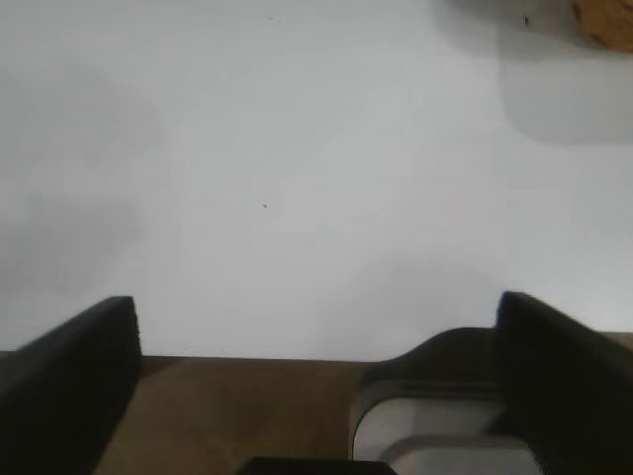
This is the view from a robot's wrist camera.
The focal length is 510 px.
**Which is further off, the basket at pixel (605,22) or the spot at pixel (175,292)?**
basket at pixel (605,22)

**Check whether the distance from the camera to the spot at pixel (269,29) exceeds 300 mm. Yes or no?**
Yes

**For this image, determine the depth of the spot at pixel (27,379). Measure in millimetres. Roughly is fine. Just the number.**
81

